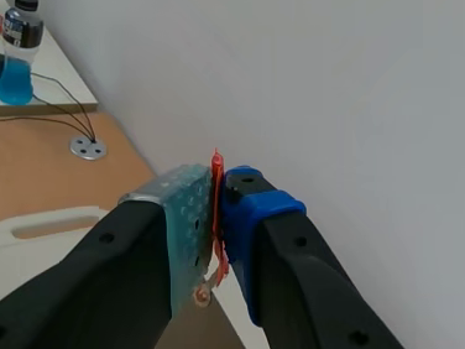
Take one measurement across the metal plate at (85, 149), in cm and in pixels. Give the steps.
Actual size ≈ 7.1 cm
Edges: (71, 143), (105, 153)
Size in pixels = √((105 − 71)² + (153 − 143)²) = 35 px
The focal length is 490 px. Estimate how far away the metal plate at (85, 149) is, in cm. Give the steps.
Distance = focal length × actual size ÷ size in pixels = 490 × 7.1 ÷ 35 = 99.4 cm
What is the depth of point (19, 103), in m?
1.00
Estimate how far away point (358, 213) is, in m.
0.67
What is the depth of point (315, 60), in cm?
68.1
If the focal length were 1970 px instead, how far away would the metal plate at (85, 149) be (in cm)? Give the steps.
Distance = focal length × actual size ÷ size in pixels = 1970 × 7.1 ÷ 35 = 399.6 cm
